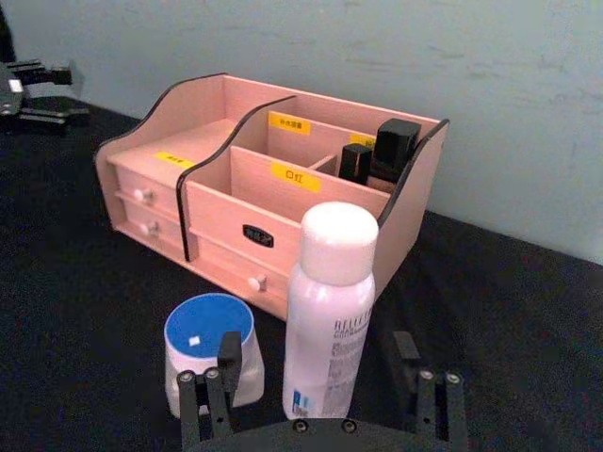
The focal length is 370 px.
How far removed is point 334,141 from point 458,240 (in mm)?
188

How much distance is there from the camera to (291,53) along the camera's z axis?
0.494 meters

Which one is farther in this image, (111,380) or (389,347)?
(389,347)

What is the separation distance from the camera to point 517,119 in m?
0.391

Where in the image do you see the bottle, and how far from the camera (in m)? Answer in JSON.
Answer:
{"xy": [331, 311], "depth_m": 0.173}

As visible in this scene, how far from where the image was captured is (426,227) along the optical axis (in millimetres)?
440

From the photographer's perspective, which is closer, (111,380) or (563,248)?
(111,380)

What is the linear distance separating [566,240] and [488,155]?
0.131 metres

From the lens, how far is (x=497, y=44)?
37.2 centimetres

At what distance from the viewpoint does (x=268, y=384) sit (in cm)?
25.8

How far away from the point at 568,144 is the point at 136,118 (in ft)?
2.310

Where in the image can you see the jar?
(212,354)

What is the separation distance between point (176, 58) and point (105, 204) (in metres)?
0.339

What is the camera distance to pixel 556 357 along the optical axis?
287 mm

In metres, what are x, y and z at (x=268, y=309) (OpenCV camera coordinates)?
(-0.026, 0.070, 0.312)

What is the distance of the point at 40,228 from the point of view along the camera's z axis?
396 millimetres

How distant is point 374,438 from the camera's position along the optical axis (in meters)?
0.100

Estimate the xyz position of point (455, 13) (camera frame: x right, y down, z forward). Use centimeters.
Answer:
(16.1, -21.9, 37.9)

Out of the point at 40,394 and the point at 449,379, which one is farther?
the point at 40,394
